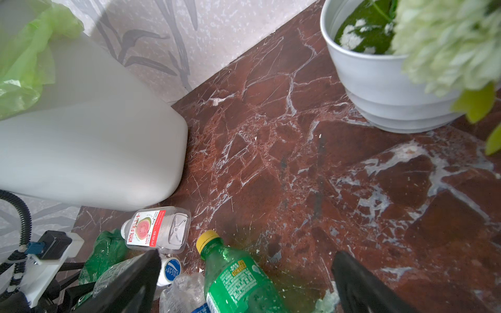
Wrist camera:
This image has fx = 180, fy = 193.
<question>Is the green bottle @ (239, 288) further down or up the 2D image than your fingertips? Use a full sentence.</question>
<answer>In the 2D image, the green bottle @ (239, 288) appears further down.</answer>
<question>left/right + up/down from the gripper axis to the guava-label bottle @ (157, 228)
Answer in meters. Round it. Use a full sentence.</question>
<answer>Aligning the claw with the guava-label bottle @ (157, 228) in the end effector's frame takes 0.13 meters left and 0.13 meters down.</answer>
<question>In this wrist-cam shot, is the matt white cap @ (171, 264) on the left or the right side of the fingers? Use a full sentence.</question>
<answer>To reach the matt white cap @ (171, 264), the hand has to go left.</answer>
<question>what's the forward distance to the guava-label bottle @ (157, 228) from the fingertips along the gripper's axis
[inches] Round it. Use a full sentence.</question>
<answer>Depth-wise, along the approach, the guava-label bottle @ (157, 228) lies in front of the fingers by 5 inches.</answer>
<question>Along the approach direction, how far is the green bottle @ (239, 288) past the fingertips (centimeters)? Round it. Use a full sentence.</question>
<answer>Ignoring sideways offset, the green bottle @ (239, 288) is ahead of the fingertips along the tool axis by 3 centimeters.</answer>
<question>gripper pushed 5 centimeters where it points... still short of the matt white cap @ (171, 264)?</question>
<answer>Yes.</answer>
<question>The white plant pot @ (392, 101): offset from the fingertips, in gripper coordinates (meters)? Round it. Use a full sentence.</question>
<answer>Using the gripper's own axes, the move from the fingertips to the white plant pot @ (392, 101) is 0.11 meters right, 0.06 meters up and 0.07 meters forward.</answer>
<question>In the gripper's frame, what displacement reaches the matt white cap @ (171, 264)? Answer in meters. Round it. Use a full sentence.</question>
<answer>Measured from the fingertips in the tool frame, the matt white cap @ (171, 264) lies 0.10 meters left, 0.15 meters down and 0.10 meters forward.</answer>
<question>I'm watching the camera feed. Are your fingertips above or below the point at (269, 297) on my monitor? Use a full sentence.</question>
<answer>The fingertips appear above the point at (269, 297) in the picture.</answer>
